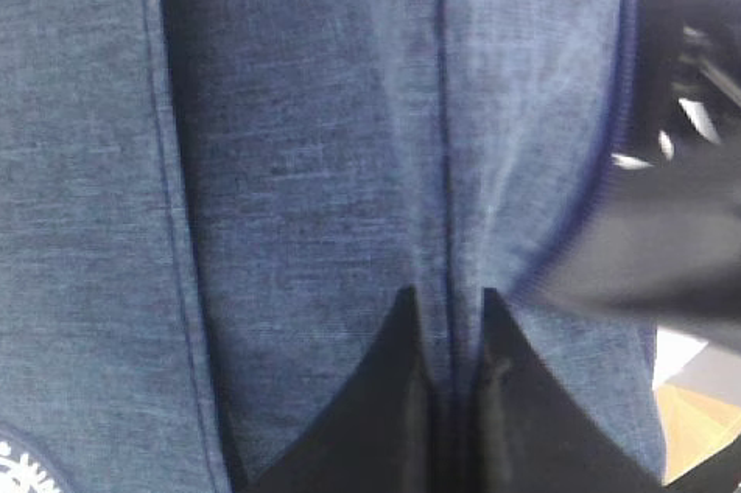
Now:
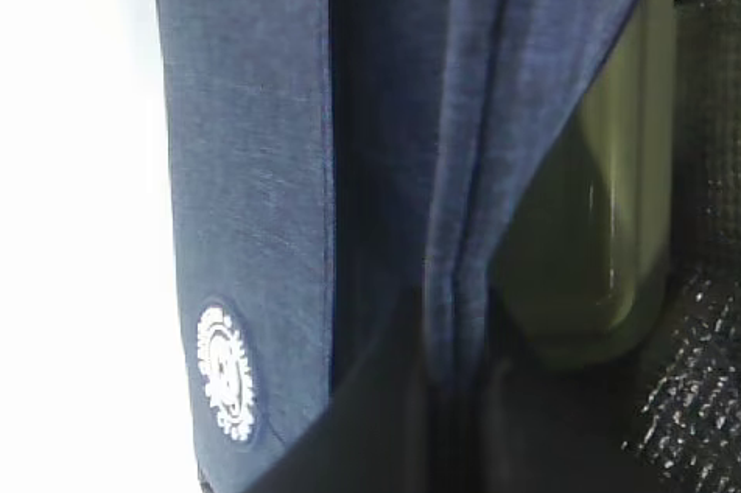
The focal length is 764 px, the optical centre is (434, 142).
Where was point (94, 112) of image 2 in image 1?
out of view
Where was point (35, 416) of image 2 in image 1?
out of view
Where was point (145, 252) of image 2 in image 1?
out of view
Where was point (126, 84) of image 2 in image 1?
out of view
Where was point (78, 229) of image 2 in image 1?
out of view
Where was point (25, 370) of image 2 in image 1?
out of view
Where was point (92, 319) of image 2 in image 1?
out of view
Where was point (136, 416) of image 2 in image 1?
out of view
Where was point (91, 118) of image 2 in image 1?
out of view
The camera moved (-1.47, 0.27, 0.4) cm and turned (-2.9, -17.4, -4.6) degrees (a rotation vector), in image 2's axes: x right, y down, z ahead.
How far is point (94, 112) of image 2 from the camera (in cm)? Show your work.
Same point in image 1: out of view, so can't triangulate
Depth ≈ 24.9 cm
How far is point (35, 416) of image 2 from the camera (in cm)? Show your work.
Same point in image 1: out of view, so can't triangulate
Depth ≈ 25.8 cm
